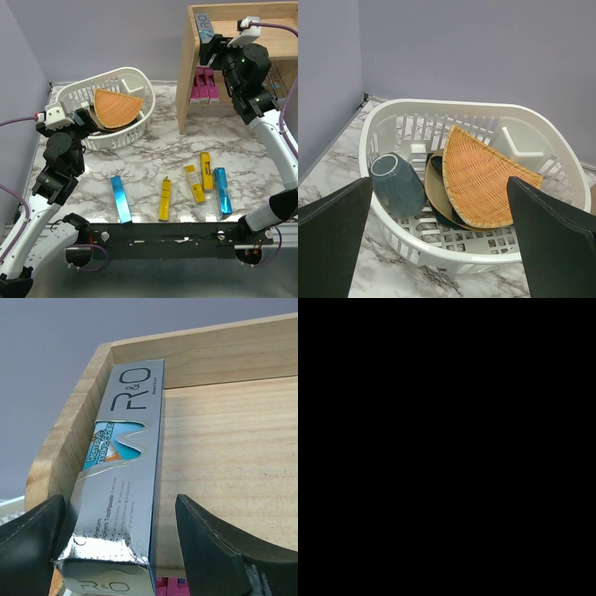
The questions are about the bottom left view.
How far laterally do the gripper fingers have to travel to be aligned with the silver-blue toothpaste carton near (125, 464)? right by 0.004 meters
